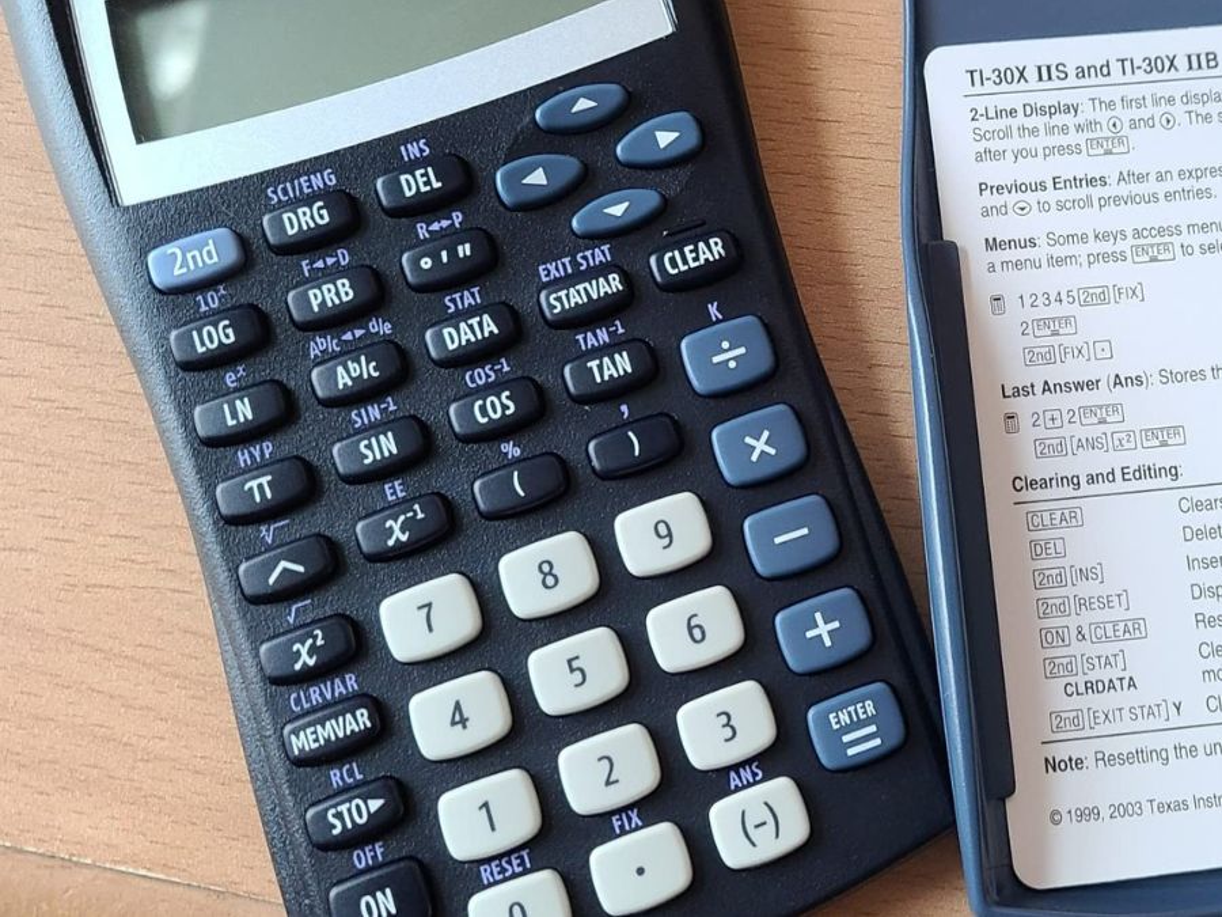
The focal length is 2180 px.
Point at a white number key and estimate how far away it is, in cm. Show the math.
Pixel: (489, 814)
Edges: (441, 837), (537, 794)
Size in the image = sqrt((537 - 441)^2 + (837 - 794)^2) = 105 px
Actual size ≈ 1.2 cm
Distance from the camera = focal length * actual size / size in the image = 2180 * 1.2 / 105 = 24.9 cm
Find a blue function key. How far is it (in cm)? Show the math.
Pixel: (857, 727)
Edges: (815, 746), (898, 708)
Size in the image = sqrt((898 - 815)^2 + (746 - 708)^2) = 91 px
Actual size ≈ 1.1 cm
Distance from the camera = focal length * actual size / size in the image = 2180 * 1.1 / 91 = 26.4 cm
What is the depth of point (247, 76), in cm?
27.3
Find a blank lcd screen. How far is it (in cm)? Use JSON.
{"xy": [361, 4], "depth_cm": 27.6}
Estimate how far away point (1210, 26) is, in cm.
28.0
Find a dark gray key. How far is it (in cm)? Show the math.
Pixel: (310, 650)
Edges: (261, 670), (356, 632)
Size in the image = sqrt((356 - 261)^2 + (670 - 632)^2) = 102 px
Actual size ≈ 1.2 cm
Distance from the camera = focal length * actual size / size in the image = 2180 * 1.2 / 102 = 25.6 cm
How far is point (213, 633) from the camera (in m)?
0.265
